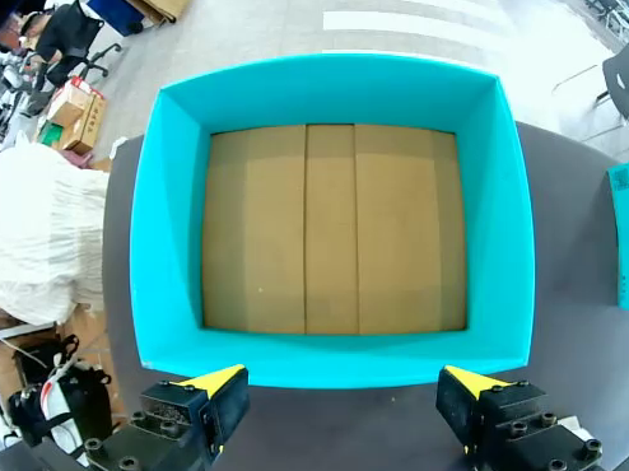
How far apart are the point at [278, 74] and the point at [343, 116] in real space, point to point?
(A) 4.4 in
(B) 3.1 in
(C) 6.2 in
A

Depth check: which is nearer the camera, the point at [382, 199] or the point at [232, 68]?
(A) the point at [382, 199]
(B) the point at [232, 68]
B

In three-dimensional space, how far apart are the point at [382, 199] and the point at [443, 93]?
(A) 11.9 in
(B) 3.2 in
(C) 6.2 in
C

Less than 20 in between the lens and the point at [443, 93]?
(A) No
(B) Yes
B

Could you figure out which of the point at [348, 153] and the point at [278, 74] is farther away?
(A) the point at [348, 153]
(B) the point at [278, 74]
A

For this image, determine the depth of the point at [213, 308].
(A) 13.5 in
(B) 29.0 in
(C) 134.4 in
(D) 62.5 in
A

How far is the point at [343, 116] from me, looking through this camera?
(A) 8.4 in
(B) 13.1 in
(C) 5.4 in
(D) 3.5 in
B

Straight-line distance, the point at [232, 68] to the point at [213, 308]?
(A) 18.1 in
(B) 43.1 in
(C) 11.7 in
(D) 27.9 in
C

